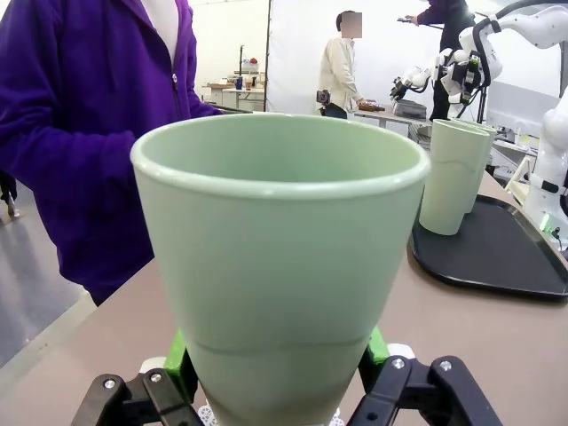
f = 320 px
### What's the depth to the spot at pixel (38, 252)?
Depth: 1.742 m.

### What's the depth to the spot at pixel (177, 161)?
Depth: 0.094 m.

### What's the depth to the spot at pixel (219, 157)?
Depth: 0.108 m.

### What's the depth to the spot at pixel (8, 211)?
Depth: 2.162 m.

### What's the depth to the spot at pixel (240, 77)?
Depth: 3.723 m.

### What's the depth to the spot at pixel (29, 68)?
Depth: 0.314 m.

